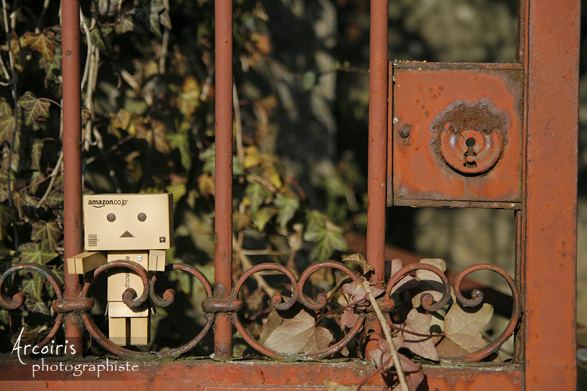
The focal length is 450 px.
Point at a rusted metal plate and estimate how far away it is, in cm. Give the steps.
Location: (455, 134)
Opposite edges: (454, 204), (458, 64)
Apparent span = sqrt((458 - 454)^2 + (204 - 64)^2) = 140 px
Actual span ≈ 11.9 cm
Distance from the camera = focal length * actual span / apparent span = 450 * 11.9 / 140 = 38.2 cm
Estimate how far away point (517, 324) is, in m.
0.385
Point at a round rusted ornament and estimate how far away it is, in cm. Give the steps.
Location: (471, 136)
Opposite edges: (469, 174), (475, 102)
Apparent span = sqrt((475 - 469)^2 + (174 - 102)^2) = 72 px
Actual span ≈ 6.1 cm
Distance from the camera = focal length * actual span / apparent span = 450 * 6.1 / 72 = 38.1 cm
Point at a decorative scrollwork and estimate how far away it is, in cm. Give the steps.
Location: (139, 301)
Opposite edges: (81, 313), (210, 297)
Apparent span = sqrt((210 - 81)^2 + (313 - 297)^2) = 130 px
Actual span ≈ 11.0 cm
Distance from the camera = focal length * actual span / apparent span = 450 * 11.0 / 130 = 38.1 cm
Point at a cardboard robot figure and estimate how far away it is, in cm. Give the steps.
Location: (126, 243)
Opposite edges: (123, 345), (127, 195)
Apparent span = sqrt((127 - 123)^2 + (345 - 195)^2) = 150 px
Actual span ≈ 13.0 cm
Distance from the camera = focal length * actual span / apparent span = 450 * 13.0 / 150 = 39.0 cm
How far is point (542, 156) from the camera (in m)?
0.374
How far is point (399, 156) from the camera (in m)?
0.390
